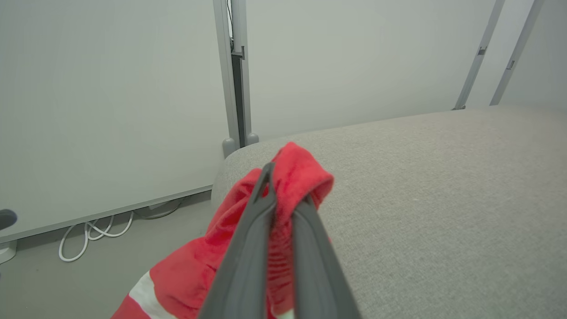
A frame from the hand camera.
The surface at <404, 64> to the surface at <37, 107>, how far in cm? Leave out the unit.
Answer:
109.6
i need the depth for the surface at <404, 64>
In cm, please. Leave out the unit.
Answer:
83.5
Estimate depth: the surface at <58, 148>. In cm, please. Leave out the unit.
Answer:
51.1
depth of the surface at <418, 93>
In cm, please. Leave out the unit.
Answer:
95.5
What's the camera depth reading for the surface at <60, 60> in cm? Leave out the unit.
Answer:
43.7
